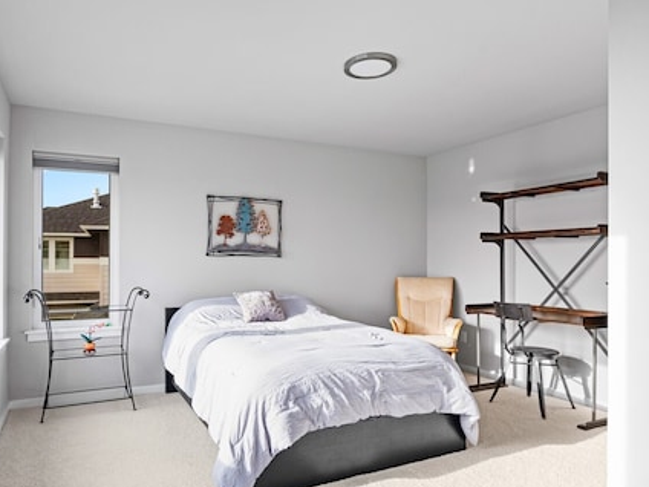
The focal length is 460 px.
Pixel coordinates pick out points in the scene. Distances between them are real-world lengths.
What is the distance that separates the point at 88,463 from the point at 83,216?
224 centimetres

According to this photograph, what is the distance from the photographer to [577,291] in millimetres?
4265

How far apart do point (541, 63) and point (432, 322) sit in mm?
2808

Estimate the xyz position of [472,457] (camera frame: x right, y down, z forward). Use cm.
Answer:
(89, 132, 289)

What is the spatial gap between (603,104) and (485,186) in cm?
129

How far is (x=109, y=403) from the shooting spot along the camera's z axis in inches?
145

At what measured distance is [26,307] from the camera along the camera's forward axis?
3.53m

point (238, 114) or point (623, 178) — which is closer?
point (623, 178)

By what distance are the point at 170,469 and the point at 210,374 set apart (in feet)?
1.91

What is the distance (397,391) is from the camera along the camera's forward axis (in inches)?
106

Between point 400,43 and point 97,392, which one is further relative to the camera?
point 97,392

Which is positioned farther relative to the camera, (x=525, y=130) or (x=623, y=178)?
(x=525, y=130)

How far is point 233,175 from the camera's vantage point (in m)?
4.55

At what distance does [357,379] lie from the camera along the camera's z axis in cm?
260

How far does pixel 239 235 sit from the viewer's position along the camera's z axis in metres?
4.53

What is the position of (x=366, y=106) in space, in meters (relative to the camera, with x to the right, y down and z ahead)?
(0.33, -1.14, 3.95)

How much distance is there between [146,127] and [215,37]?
1778mm

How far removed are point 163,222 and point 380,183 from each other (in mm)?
2612

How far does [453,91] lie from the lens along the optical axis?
3.66 m

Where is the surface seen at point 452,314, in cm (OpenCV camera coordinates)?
(143, 83, 541)

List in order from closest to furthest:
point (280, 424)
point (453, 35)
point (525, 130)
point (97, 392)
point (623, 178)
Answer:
point (623, 178)
point (280, 424)
point (453, 35)
point (97, 392)
point (525, 130)

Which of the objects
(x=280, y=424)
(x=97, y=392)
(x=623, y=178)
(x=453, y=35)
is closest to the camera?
(x=623, y=178)

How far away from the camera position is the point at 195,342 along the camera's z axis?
10.7ft
